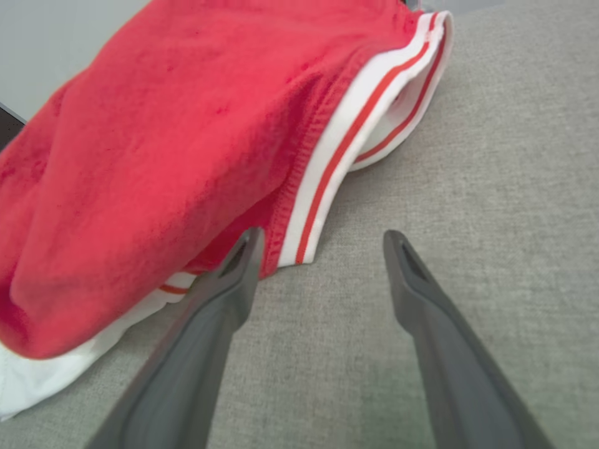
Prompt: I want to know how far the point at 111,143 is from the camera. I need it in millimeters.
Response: 106 mm

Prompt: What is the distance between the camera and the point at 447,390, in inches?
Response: 2.4 in

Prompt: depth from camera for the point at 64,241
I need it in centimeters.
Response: 10.0 cm

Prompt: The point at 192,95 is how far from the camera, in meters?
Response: 0.113 m

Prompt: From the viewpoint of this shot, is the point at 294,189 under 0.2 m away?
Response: yes

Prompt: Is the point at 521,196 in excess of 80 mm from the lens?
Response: yes

